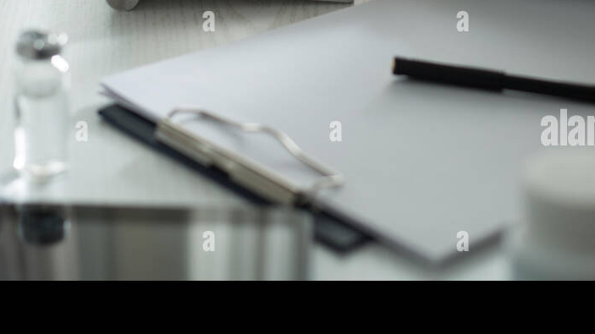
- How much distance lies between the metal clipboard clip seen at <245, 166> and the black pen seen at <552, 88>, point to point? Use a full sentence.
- Between the metal clipboard clip seen at <245, 166> and the black pen seen at <552, 88>, the distance is 14.8 centimeters.
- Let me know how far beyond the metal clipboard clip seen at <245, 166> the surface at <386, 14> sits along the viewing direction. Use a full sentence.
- The surface at <386, 14> is more remote from the camera than the metal clipboard clip seen at <245, 166> by 14.4 centimeters.
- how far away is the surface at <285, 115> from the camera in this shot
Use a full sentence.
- Relative to the camera, the surface at <285, 115> sits at a depth of 73.5 centimeters.
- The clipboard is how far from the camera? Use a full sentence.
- The distance from the camera to the clipboard is 68.9 centimeters.
